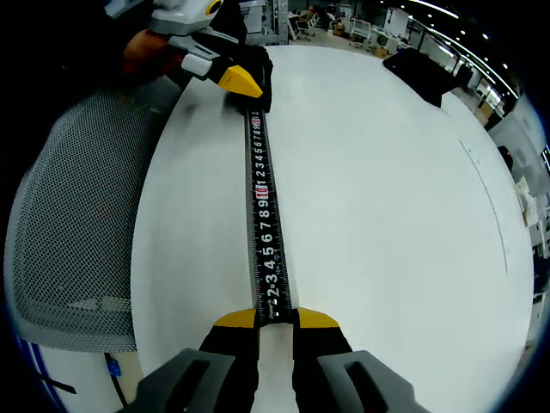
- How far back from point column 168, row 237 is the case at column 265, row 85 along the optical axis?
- 3.0 cm
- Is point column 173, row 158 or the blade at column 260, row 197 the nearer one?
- the blade at column 260, row 197
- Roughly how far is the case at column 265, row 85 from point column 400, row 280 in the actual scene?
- 25.7 cm
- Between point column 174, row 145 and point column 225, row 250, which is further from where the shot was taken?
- point column 174, row 145
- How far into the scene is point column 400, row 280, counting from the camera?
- 13.0 cm
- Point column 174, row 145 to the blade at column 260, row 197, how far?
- 15.2 cm
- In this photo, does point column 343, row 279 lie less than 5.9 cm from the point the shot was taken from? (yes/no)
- no
